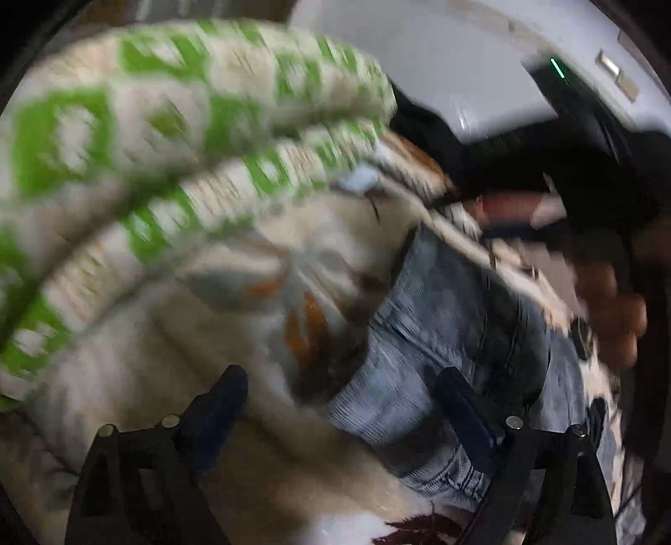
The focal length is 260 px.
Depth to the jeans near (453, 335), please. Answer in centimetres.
About 12.5 centimetres.
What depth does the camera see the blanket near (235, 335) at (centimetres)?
About 12.9 centimetres.
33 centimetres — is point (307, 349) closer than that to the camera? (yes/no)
Yes.
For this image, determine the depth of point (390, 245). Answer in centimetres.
About 23.9 centimetres.
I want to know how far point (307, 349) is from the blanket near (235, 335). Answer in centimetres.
About 4.0 centimetres.
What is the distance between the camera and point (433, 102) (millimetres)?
About 568 millimetres.
